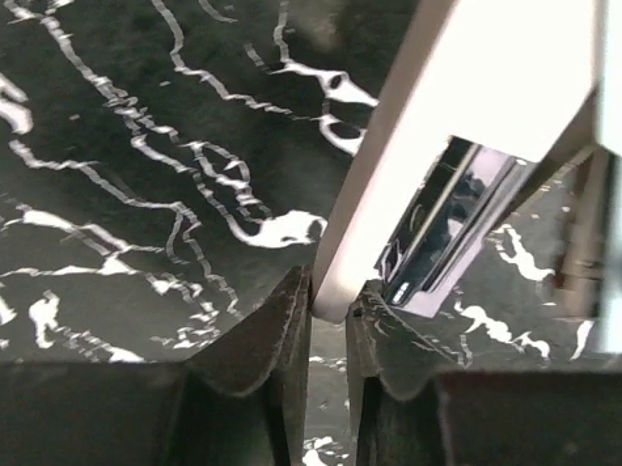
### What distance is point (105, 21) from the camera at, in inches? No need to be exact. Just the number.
7

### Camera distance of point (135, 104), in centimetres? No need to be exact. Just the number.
20

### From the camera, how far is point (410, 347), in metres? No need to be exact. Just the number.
0.09

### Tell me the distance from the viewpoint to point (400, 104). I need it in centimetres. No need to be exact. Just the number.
9

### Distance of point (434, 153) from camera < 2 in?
No.

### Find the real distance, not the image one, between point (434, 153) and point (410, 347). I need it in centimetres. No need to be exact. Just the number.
3

